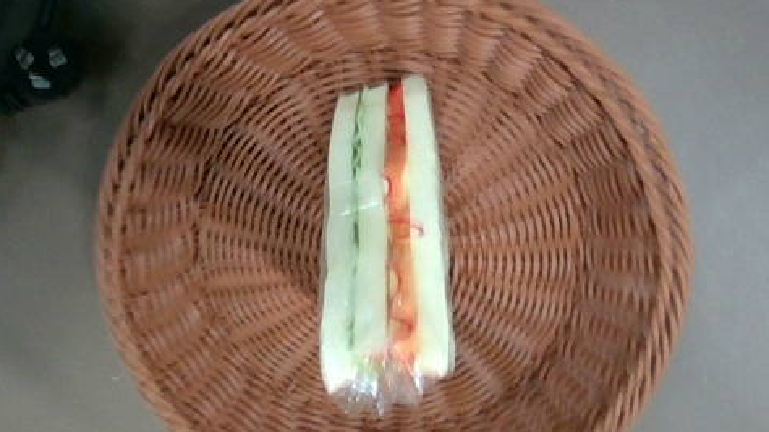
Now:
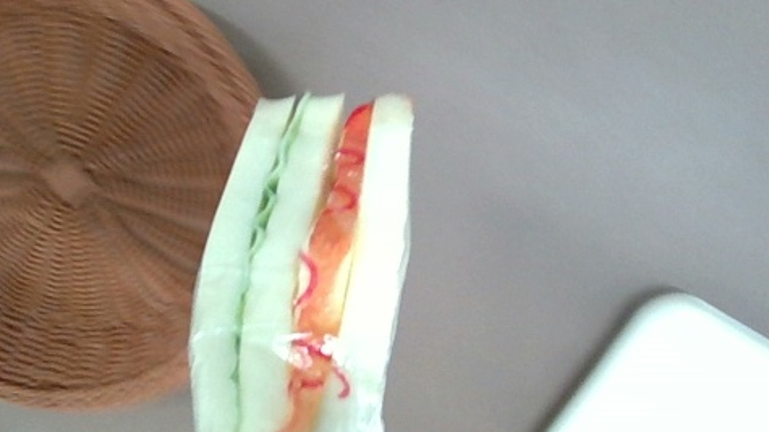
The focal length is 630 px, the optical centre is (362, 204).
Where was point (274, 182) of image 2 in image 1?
moved
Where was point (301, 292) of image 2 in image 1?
moved
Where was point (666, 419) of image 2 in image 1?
out of view
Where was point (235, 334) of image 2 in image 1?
moved
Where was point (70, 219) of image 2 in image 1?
hidden
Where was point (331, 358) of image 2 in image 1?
moved
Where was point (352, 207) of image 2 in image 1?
moved
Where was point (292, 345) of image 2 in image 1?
moved
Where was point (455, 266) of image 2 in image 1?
out of view
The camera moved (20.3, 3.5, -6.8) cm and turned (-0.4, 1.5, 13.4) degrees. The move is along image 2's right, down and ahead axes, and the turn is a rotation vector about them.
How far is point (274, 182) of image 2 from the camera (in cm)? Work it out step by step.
Match in image 1: it moved, so can't triangulate
Estimated depth ≈ 15.0 cm
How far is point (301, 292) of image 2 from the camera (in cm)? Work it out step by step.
Match in image 1: it moved, so can't triangulate
Estimated depth ≈ 13.1 cm
